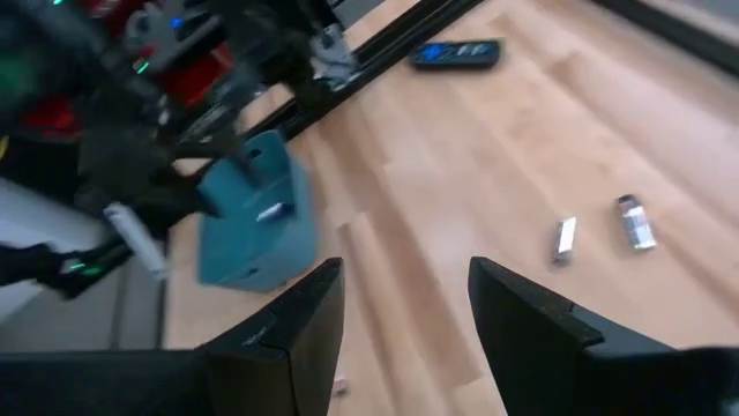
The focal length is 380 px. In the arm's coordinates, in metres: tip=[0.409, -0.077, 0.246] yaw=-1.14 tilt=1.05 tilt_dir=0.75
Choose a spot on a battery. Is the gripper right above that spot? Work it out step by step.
Battery: pixel (642, 242)
Going straight down, the gripper lands at: (546, 395)
Error right in the image: about 0.103 m
Error up in the image: about 0.106 m
Image right, in the arm's axes = (cos(yaw), sin(yaw)) = (cos(-1.14), sin(-1.14)) = (0.418, -0.909)
Image up, in the arm's axes = (-sin(yaw), cos(yaw)) = (0.909, 0.418)
Move = error right * image right + error up * image up = 0.103 * (0.418, -0.909) + 0.106 * (0.909, 0.418) = (0.139, -0.049) m
New position = tip + move = (0.409, -0.077) + (0.139, -0.049) = (0.548, -0.126) m
Distance to move = sqrt(0.139^2 + (-0.049)^2) = 0.147 m
Lined up (within 0.02 m)? 0.147 >= 0.02, so no
